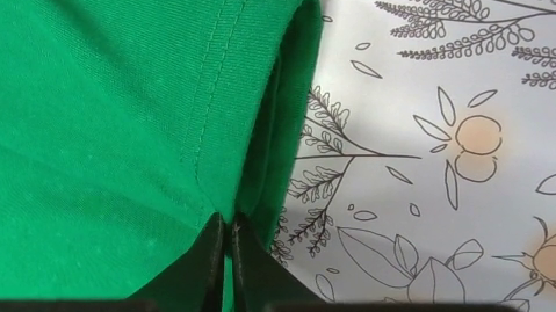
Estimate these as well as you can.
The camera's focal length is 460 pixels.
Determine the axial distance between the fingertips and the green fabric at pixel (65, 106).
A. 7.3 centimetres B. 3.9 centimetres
B. 3.9 centimetres
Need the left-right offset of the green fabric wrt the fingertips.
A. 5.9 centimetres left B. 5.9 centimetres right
A. 5.9 centimetres left
